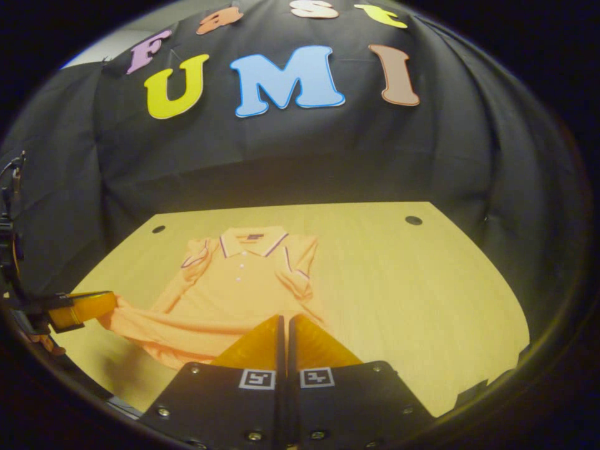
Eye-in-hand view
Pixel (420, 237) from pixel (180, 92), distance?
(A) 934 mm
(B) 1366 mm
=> A
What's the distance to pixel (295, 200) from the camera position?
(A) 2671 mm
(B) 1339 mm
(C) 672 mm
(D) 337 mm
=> C
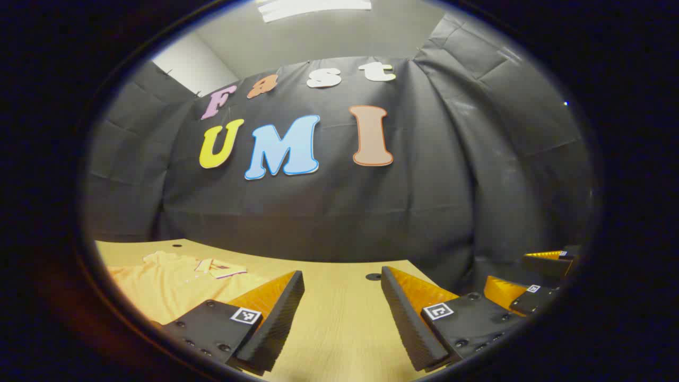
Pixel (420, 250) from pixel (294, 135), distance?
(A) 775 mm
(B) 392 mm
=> A
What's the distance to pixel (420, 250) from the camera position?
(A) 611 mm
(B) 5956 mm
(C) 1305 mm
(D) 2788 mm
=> A
